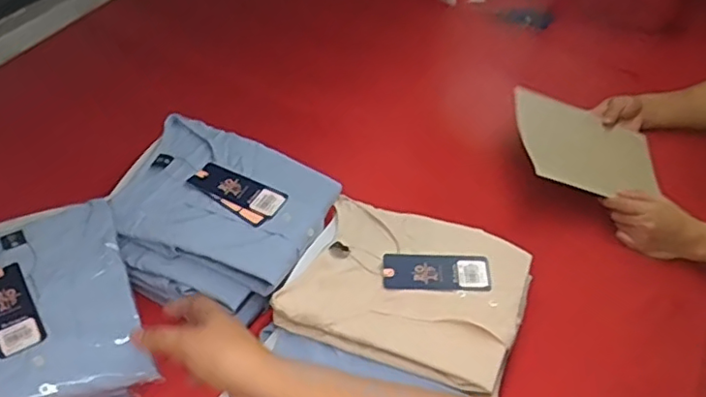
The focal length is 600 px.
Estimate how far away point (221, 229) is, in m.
0.73
